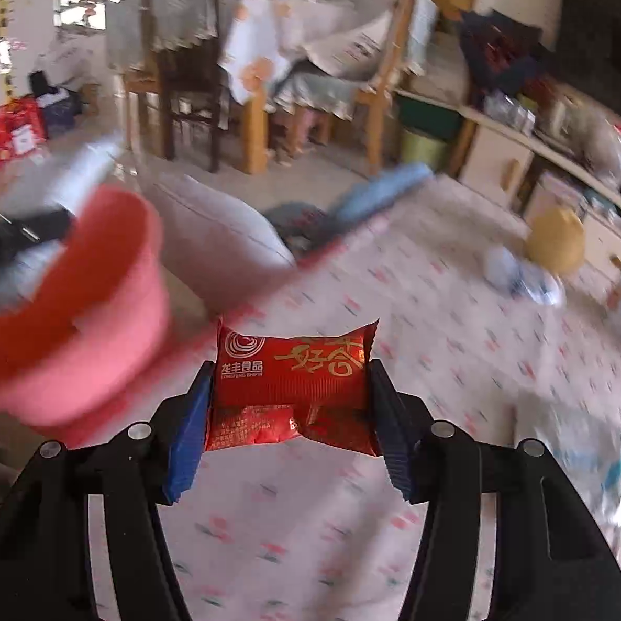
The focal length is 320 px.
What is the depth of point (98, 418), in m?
0.16
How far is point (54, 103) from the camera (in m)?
1.80
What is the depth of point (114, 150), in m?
0.17
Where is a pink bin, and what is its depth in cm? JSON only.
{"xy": [47, 362], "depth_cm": 12.3}
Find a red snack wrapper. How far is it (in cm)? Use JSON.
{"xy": [277, 388], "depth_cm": 9.6}
